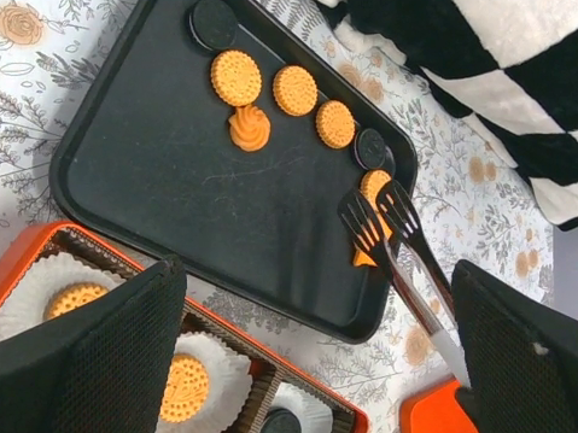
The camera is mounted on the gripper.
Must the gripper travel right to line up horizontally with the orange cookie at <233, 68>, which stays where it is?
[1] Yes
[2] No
2
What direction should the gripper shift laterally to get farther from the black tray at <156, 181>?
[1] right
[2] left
1
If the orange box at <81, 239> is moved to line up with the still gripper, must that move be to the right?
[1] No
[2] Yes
2
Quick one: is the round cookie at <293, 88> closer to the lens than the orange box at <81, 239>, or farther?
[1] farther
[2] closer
1
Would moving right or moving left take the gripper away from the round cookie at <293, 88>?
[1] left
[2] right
2
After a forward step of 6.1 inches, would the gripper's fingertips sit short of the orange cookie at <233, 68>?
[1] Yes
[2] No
1
